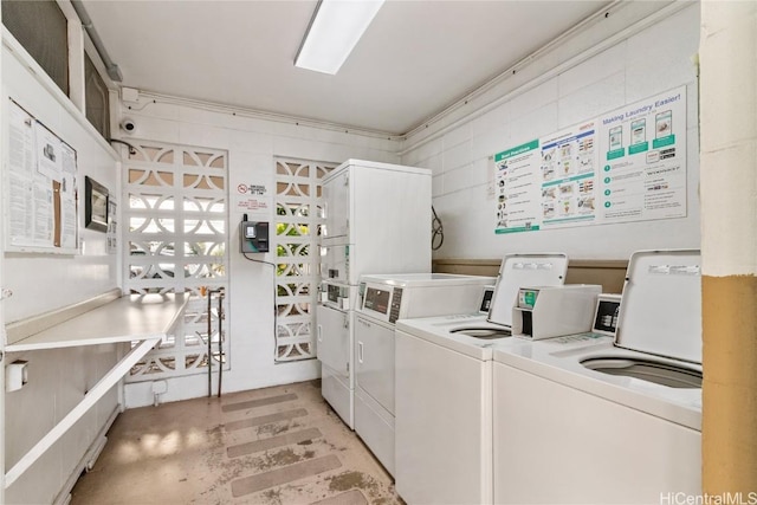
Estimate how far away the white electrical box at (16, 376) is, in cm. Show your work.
Edges: (16, 360), (16, 391)
Real span ≈ 11.0 cm
Span in the image = 391 - 360 = 31 px
Focal length ≈ 340 px
Distance from the camera = focal length × real span / span in the image = 340 × 11.0 / 31 = 120.6 cm
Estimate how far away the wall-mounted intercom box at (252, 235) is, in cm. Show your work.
Edges: (254, 221), (254, 253)
Real span ≈ 30.2 cm
Span in the image = 253 - 221 = 32 px
Distance from the camera = focal length × real span / span in the image = 340 × 30.2 / 32 = 320.9 cm
